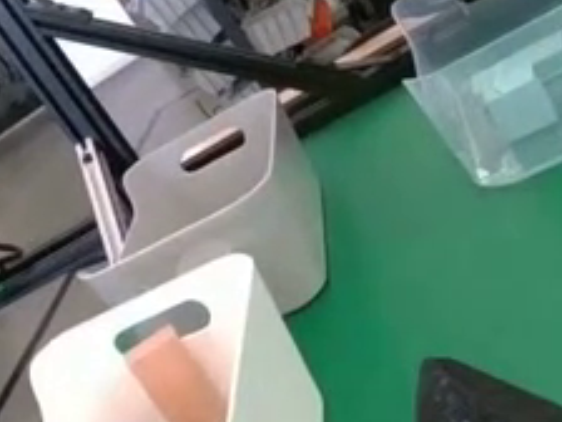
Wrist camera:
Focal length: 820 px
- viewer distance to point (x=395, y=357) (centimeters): 40.7
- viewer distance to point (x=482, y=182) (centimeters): 48.9
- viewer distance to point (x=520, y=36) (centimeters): 43.5
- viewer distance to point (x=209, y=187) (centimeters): 64.4
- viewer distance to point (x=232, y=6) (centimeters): 287.5
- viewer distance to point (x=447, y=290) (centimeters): 43.4
